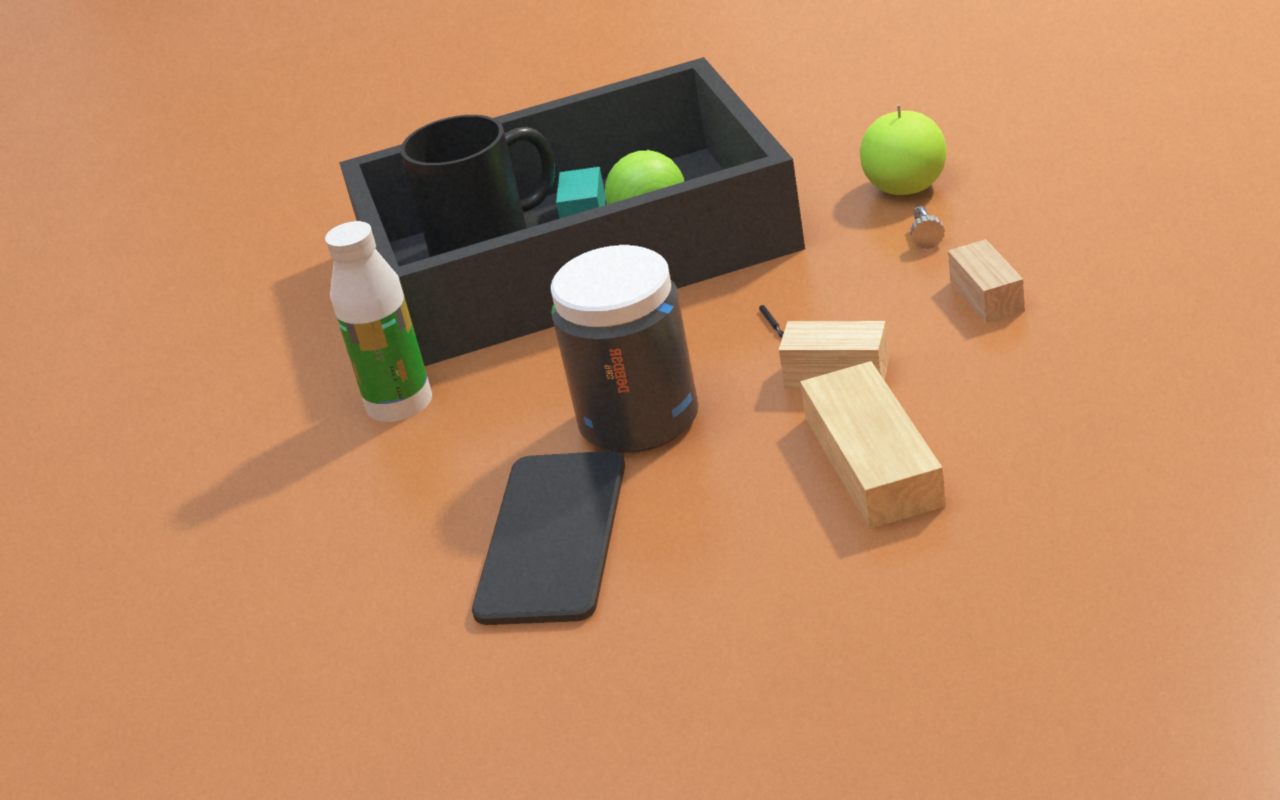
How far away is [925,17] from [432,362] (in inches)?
23.77

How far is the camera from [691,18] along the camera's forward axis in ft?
5.511

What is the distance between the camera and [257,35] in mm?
1828

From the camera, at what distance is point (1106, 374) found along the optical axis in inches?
44.39

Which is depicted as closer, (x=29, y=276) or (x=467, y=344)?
(x=467, y=344)

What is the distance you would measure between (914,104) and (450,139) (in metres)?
0.383

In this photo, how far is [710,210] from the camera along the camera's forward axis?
1.270 meters

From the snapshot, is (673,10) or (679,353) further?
(673,10)

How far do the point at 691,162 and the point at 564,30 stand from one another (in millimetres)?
329

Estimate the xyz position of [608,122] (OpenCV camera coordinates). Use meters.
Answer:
(-0.025, -0.219, 1.420)

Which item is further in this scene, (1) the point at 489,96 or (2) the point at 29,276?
(1) the point at 489,96

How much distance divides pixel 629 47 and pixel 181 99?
439 millimetres

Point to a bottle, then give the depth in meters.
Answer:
(376, 326), 1.176 meters

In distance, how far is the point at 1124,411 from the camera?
3.591 feet

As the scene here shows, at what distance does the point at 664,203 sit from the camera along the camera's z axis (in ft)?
4.121

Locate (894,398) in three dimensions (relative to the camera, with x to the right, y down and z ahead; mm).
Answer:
(155, -1, 1095)

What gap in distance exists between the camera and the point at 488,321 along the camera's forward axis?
126.5 cm

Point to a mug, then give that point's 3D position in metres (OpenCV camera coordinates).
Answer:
[470,183], at (-0.123, -0.157, 1.306)

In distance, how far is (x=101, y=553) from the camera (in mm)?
1153
